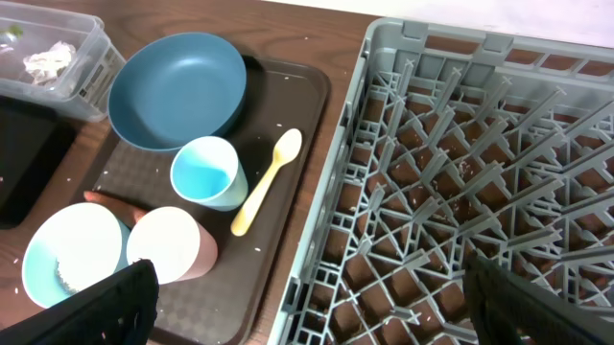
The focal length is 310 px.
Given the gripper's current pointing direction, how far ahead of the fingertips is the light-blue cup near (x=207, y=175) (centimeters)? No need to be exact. 27cm
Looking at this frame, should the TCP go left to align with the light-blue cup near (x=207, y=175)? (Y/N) Y
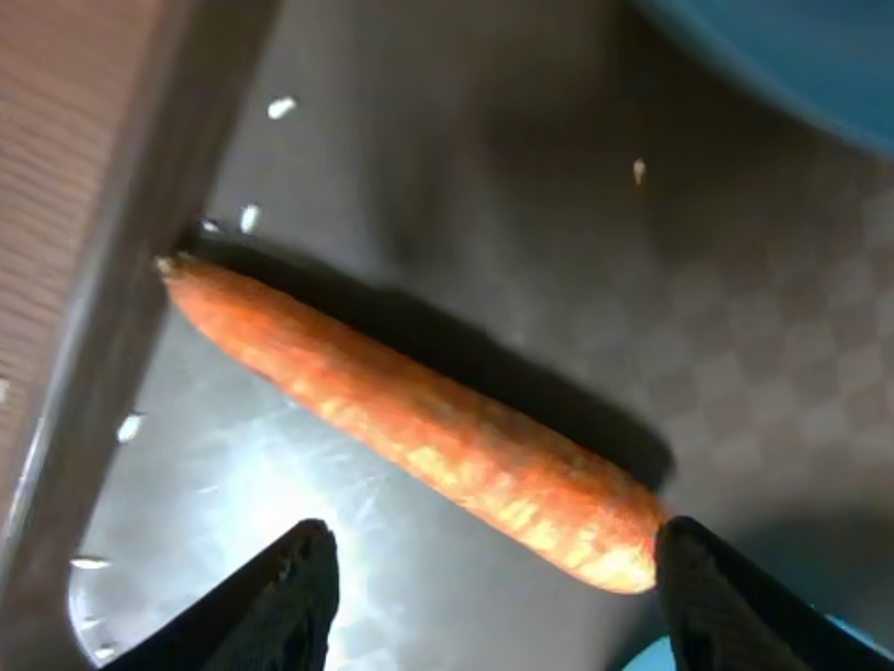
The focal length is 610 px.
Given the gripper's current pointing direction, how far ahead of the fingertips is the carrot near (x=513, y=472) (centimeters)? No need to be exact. 4cm
